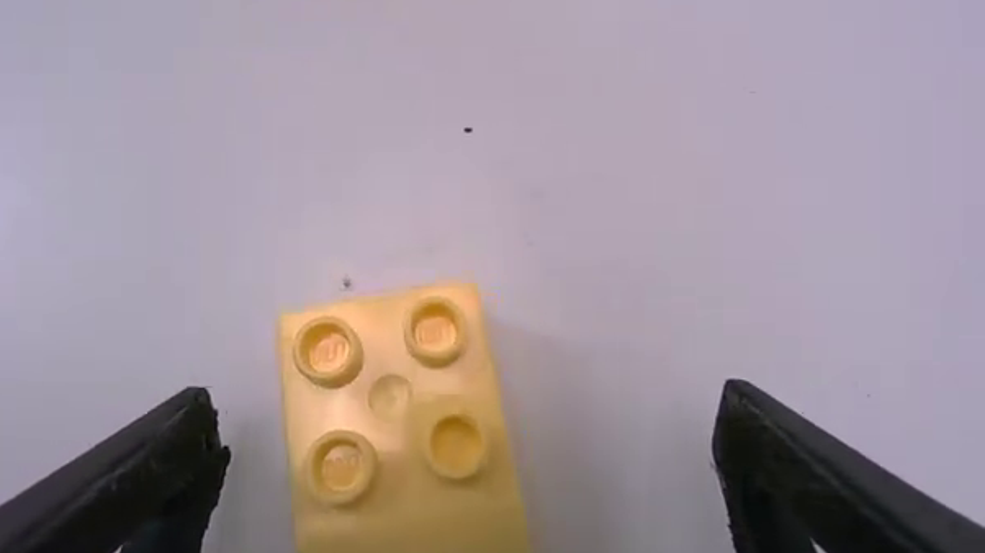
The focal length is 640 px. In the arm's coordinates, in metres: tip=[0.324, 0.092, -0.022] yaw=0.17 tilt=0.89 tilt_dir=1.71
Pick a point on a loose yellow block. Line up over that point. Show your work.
Loose yellow block: pixel (396, 472)
Where the gripper would land: (468, 421)
Error right in the picture ≈ -0.010 m
Error up in the picture ≈ -0.007 m
Picture right, in the arm's axes = (cos(yaw), sin(yaw)) = (cos(0.17), sin(0.17)) = (0.986, 0.169)
Picture up, in the arm's axes = (-sin(yaw), cos(yaw)) = (-0.169, 0.986)
Move = error right * picture right + error up * picture up = -0.010 * (0.986, 0.169) + (-0.007) * (-0.169, 0.986) = (-0.009, -0.009) m
Goal = tip + move = (0.324, 0.092) + (-0.009, -0.009) = (0.315, 0.083) m
Length of the move = sqrt((-0.009)^2 + (-0.009)^2) = 0.013 m
Lined up before moving (within 0.02 m)? 0.013 < 0.02, so yes
